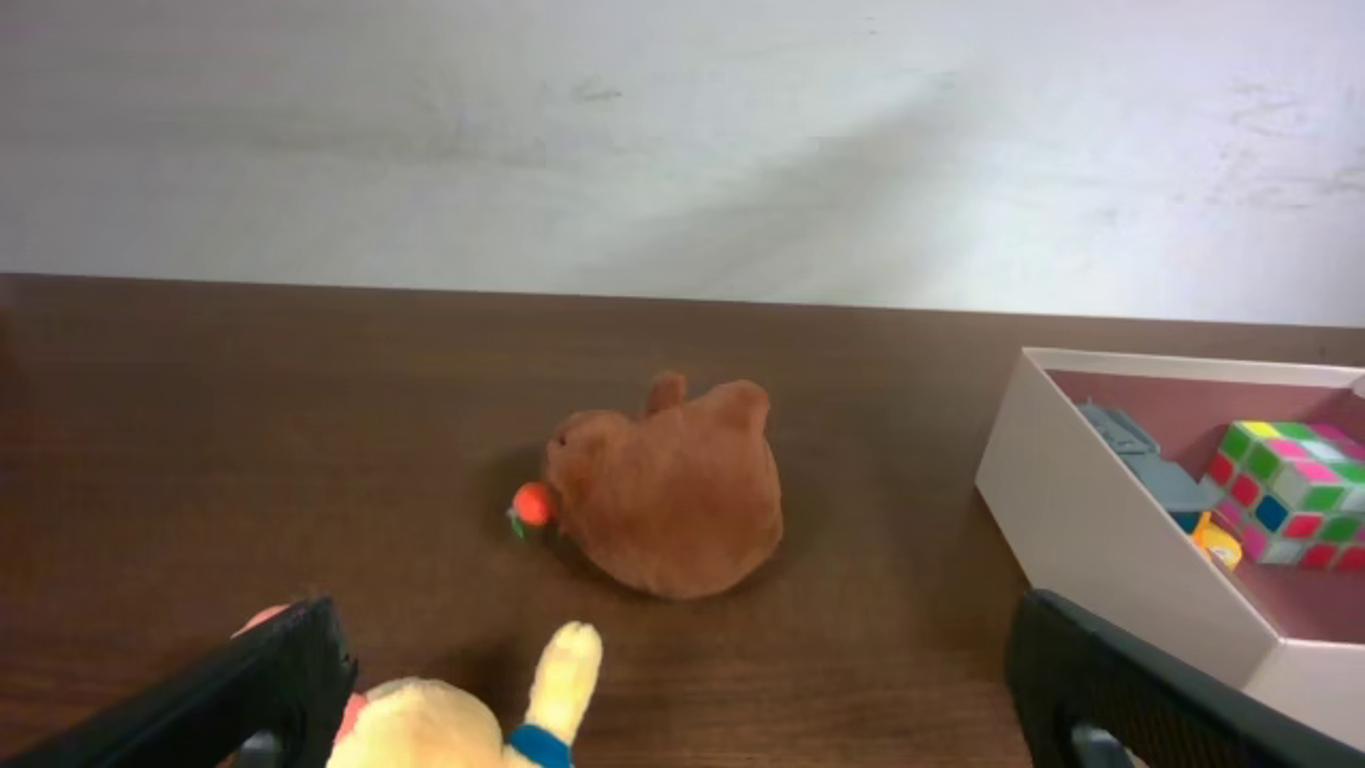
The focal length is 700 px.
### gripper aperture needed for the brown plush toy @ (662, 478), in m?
0.100 metres

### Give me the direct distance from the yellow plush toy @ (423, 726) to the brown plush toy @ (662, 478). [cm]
13.3 centimetres

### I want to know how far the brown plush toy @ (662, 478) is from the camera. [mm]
298 millimetres

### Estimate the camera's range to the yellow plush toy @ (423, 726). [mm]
198 millimetres

